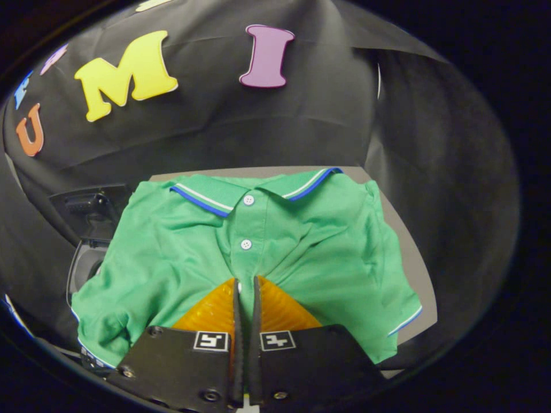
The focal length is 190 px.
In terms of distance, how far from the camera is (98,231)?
365mm

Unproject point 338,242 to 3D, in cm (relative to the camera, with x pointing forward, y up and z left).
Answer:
(15.6, -3.6, -5.8)

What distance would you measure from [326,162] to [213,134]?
17.17 inches

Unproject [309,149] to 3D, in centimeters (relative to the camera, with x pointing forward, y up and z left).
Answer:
(64.8, 24.0, -12.9)

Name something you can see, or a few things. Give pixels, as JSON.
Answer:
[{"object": "dark washing machine", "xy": [86, 229]}, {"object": "collar", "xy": [255, 187]}]

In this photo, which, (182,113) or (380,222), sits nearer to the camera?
(380,222)

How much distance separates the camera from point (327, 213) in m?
0.172

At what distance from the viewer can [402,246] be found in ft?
0.557

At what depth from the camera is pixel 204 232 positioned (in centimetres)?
16.2

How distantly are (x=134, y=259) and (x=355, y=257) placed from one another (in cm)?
20.0

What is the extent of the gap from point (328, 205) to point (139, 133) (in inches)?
25.20

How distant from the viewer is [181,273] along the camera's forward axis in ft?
0.422

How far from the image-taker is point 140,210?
186 millimetres

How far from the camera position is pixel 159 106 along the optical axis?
412 millimetres

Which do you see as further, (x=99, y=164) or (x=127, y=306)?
(x=99, y=164)

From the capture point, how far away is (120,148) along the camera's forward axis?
460 millimetres

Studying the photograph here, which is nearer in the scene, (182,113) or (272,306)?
(272,306)

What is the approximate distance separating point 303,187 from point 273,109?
1.657 ft
